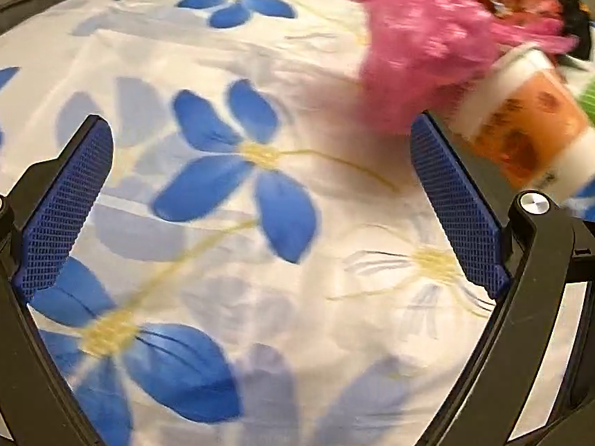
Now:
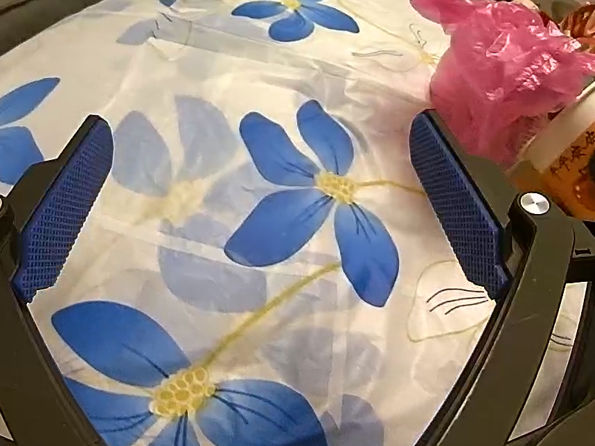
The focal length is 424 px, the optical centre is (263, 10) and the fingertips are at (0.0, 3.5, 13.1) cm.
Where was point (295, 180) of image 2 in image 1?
[219, 147]
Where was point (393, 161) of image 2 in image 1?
[319, 132]
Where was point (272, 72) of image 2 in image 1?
[205, 55]
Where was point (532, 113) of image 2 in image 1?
[449, 82]
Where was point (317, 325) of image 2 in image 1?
[232, 276]
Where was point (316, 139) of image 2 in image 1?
[242, 112]
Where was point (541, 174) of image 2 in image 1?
[471, 144]
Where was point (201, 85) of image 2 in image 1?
[139, 68]
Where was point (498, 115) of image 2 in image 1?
[409, 84]
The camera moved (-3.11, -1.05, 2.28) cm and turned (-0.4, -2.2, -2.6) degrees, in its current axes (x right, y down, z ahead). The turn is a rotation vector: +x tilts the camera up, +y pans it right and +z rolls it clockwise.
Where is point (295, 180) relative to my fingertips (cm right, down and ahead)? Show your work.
Match in image 1: (219, 147)
Lens distortion: small
With the camera's turn undone = (219, 147) rotated by (0.4, 2.2, 2.6) degrees = (229, 142)
Disparity in x = 229 − 295 = -66 px
Pixels from centre = 229 − 263 = -34 px
Depth = (focal length × move right − pixels from centre × move ahead) / disparity = (424 × (-3.11) − (-34) × 2.28) / (-66) = (-1318.64 − (-77.52)) / (-66) = -1241.12 / (-66) = 18.8 cm
Right of the camera ≈ 1.5 cm
Down from the camera ≈ 8.0 cm
Offset = (right, down, depth) − fingertips = (1.5, 8.0, 18.8) − (0.0, 3.5, 13.1) = (1.5, 4.5, 5.7) cm
Would closing now pinch that exact spot? no
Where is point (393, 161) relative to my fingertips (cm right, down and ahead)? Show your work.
Match in image 1: (319, 132)
Lens distortion: too large to triangulate
Estimated depth ≈ 20.1 cm
Right of the camera ≈ 6.7 cm
Down from the camera ≈ 7.7 cm
Offset = (right, down, depth) − fingertips = (6.7, 7.7, 20.1) − (0.0, 3.5, 13.1) = (6.7, 4.2, 7.0) cm
Would closing now pinch that exact spot? no
